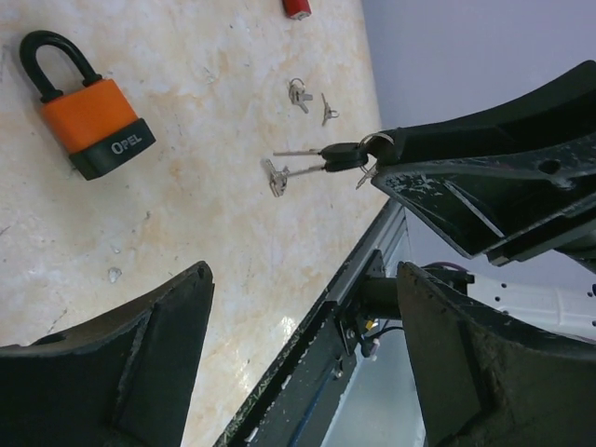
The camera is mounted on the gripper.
Estimate the left/right move needed to align the gripper with the orange padlock at (x=100, y=130). Give it in cm. Reply in plain English. It comes to 10.9cm left.
After going 10cm forward, am I still short of the orange padlock at (x=100, y=130)? no
